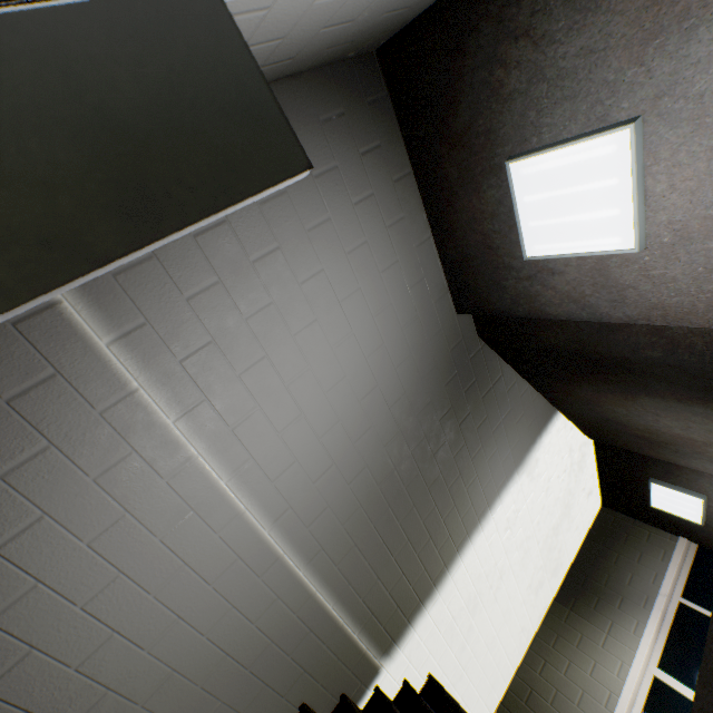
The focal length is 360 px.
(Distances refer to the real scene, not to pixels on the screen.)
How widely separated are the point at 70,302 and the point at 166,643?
1.55 metres

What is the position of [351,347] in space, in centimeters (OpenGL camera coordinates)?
(-3, 5, -204)

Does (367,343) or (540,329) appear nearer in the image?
(367,343)

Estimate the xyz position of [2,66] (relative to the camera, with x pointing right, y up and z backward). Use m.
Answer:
(-0.53, 0.44, -0.54)

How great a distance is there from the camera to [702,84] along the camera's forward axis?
1165 millimetres

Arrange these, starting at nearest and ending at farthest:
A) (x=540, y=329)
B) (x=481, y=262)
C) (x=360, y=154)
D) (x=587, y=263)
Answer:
(x=587, y=263)
(x=360, y=154)
(x=481, y=262)
(x=540, y=329)

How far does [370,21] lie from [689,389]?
2.56 metres

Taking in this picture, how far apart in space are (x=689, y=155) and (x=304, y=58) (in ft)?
4.94

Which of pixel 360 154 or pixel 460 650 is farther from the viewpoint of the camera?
pixel 460 650

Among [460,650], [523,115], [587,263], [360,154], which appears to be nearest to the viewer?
[523,115]

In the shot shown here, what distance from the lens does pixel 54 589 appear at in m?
1.34

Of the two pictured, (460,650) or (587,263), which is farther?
(460,650)

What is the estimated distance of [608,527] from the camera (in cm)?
504

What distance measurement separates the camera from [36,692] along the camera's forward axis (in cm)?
135

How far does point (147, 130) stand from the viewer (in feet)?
2.09

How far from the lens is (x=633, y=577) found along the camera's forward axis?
4.48m

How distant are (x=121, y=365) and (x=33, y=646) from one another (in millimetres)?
1087

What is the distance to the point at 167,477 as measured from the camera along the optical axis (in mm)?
1531

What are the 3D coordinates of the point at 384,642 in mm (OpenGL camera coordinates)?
(208, -2093, -2611)

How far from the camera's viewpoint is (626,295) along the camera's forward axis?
67.1 inches

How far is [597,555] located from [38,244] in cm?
636

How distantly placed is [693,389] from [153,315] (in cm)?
290

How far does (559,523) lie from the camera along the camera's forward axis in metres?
4.40
